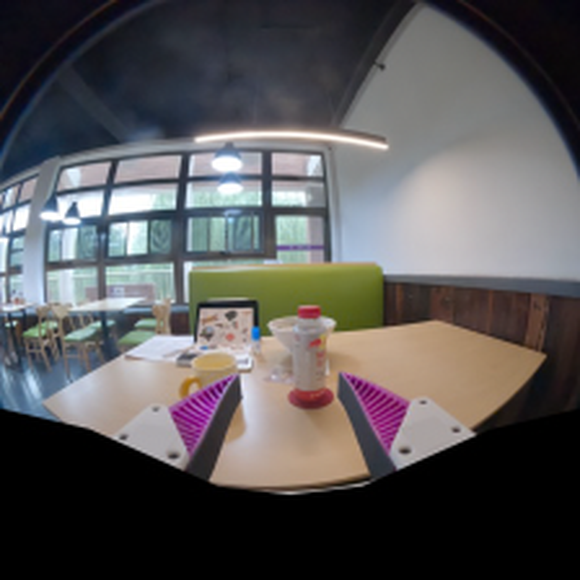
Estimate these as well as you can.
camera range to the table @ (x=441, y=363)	0.48 m
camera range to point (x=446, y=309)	0.88 m
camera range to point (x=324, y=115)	2.46 m
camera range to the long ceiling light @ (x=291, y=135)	1.10 m
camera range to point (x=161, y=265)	2.83 m
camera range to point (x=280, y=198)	3.22 m
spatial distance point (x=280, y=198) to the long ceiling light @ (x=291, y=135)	2.18 m
